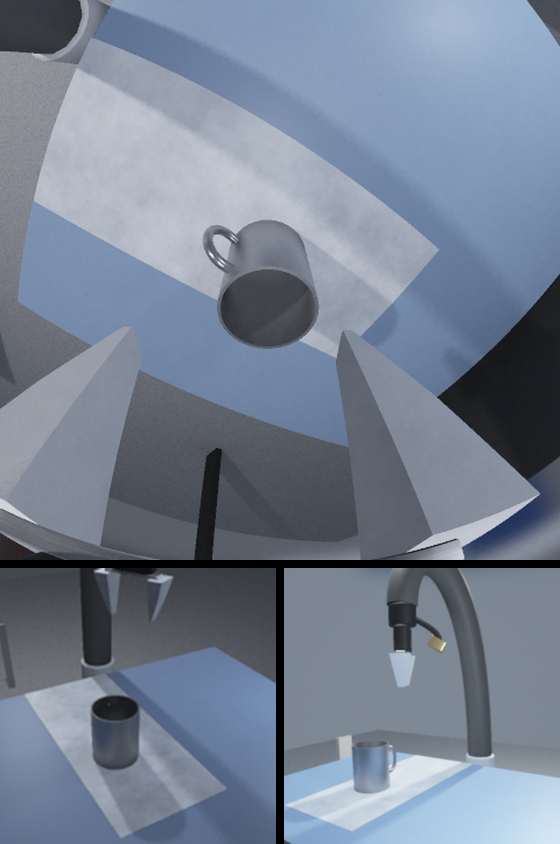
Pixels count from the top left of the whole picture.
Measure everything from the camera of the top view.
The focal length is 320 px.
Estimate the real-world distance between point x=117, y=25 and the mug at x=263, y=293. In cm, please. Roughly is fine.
36
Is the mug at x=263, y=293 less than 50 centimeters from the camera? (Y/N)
Y
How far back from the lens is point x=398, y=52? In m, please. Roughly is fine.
0.26
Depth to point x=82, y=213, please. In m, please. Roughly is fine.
0.33
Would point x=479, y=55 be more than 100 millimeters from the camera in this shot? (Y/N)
Y
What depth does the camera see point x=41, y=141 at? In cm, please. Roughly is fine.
104
